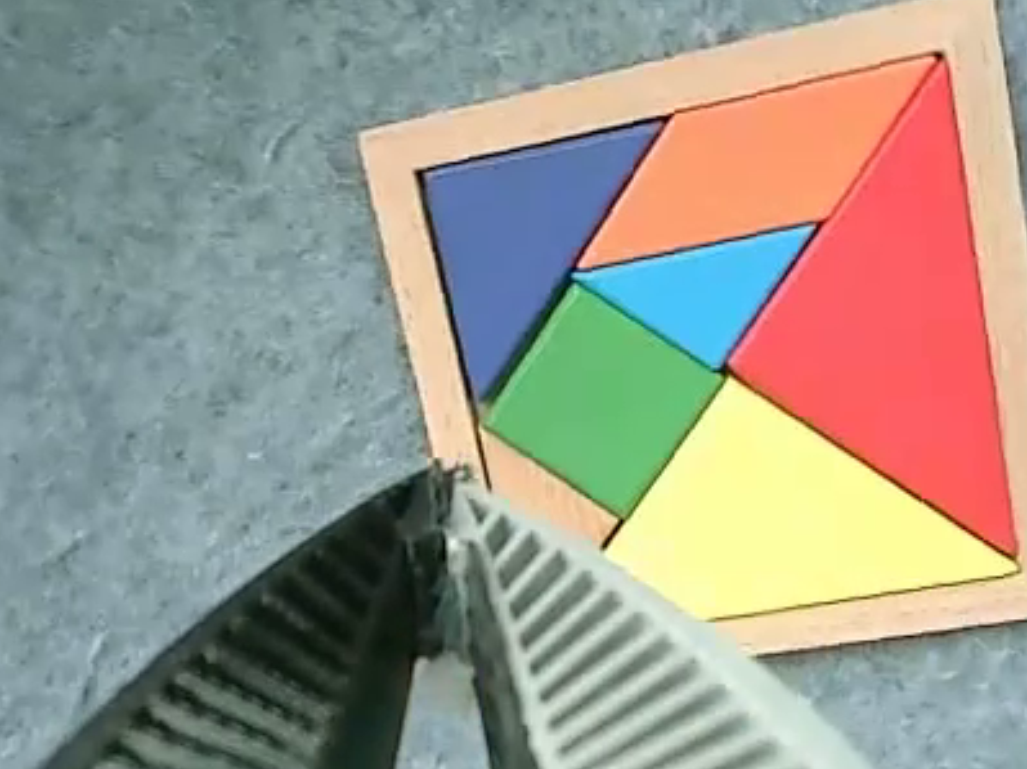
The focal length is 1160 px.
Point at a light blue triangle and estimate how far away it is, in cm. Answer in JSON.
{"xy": [716, 286], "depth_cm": 22.3}
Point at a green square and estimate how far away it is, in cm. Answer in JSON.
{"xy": [606, 397], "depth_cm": 23.1}
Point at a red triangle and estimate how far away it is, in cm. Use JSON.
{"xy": [884, 338], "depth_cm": 22.1}
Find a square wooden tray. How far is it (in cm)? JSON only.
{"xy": [400, 286], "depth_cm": 23.2}
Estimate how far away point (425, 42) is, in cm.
23.0
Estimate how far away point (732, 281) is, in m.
0.223
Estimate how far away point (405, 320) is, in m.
0.234
